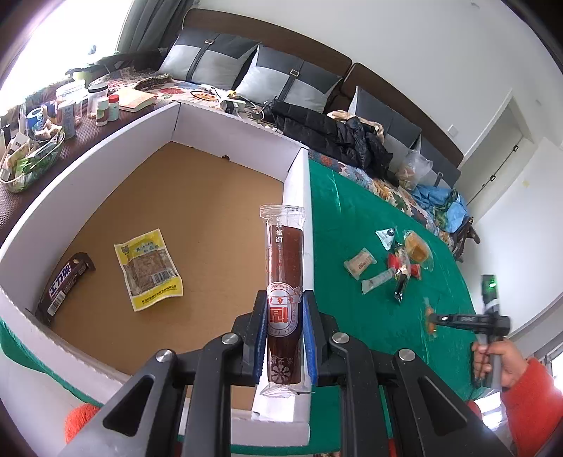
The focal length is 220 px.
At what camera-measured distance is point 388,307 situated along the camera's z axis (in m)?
0.39

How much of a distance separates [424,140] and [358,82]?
673 millimetres

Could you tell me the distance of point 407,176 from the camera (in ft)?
4.33

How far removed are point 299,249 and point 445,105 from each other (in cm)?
204.9

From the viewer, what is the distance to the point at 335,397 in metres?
0.23

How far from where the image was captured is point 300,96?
1.09m

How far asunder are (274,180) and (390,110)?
1.28 metres

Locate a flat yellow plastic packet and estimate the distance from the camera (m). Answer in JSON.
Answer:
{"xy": [150, 269], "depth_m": 0.233}

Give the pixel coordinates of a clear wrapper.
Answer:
(284, 281)

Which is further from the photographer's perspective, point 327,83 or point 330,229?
point 327,83

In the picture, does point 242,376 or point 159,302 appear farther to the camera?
point 159,302

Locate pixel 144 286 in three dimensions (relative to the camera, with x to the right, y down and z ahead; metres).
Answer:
(-0.168, 0.053, 0.216)

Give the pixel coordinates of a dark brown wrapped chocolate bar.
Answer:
(65,281)

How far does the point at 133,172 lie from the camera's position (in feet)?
1.04

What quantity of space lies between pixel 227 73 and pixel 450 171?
6.100 feet

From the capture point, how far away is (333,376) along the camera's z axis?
61mm

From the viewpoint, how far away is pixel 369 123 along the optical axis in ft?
3.73

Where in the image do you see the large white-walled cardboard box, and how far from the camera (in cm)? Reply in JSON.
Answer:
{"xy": [225, 148], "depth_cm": 44.1}

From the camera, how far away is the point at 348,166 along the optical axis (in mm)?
1033

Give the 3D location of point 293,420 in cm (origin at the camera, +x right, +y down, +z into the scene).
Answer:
(0.6, 12.8, 11.6)
